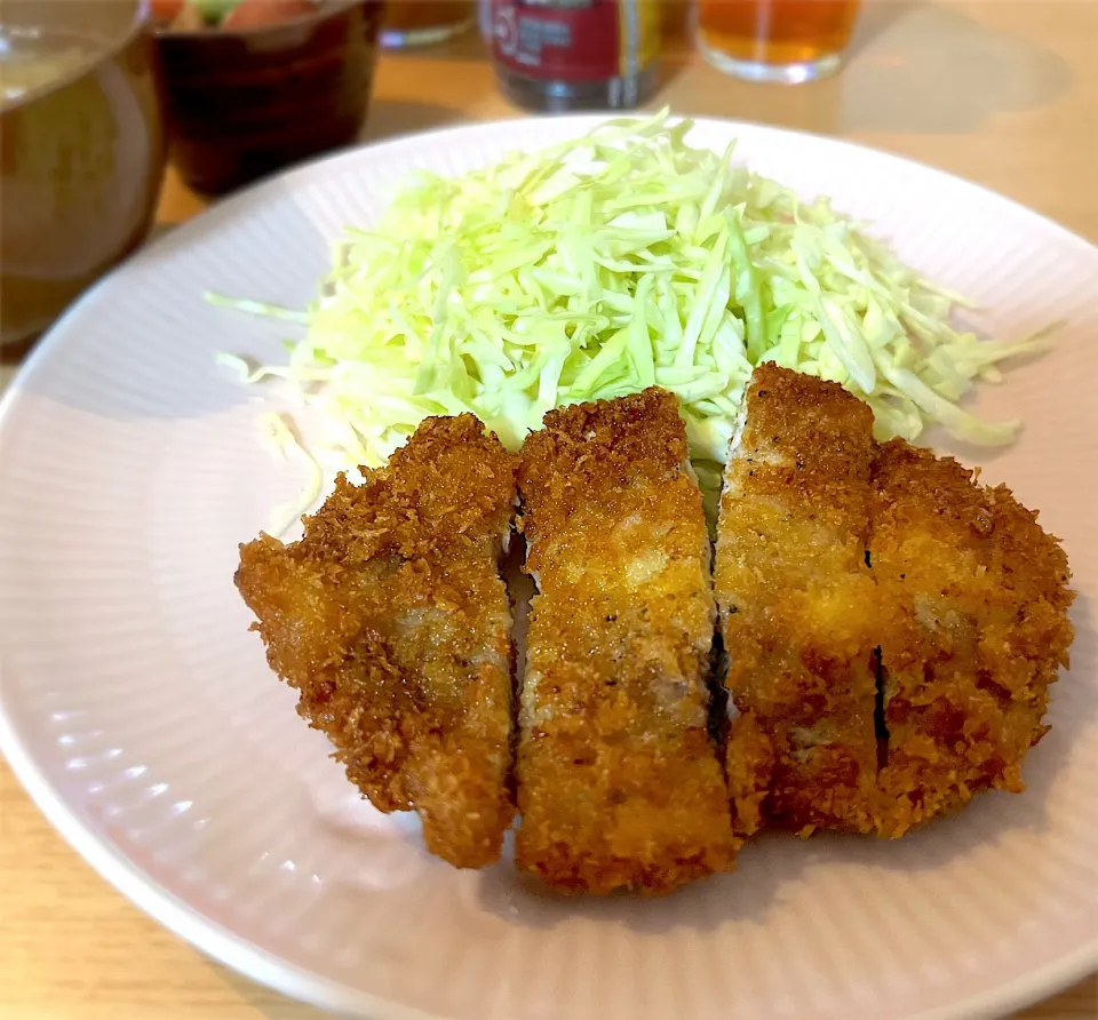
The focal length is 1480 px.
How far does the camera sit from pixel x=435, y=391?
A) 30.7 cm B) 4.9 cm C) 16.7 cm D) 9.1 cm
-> A)
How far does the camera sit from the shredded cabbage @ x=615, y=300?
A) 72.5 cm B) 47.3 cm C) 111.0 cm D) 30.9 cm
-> D)
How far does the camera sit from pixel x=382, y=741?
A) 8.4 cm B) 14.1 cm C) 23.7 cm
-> C)
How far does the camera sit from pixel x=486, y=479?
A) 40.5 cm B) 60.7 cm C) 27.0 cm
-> C)
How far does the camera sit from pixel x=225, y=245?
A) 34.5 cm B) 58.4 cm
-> A)
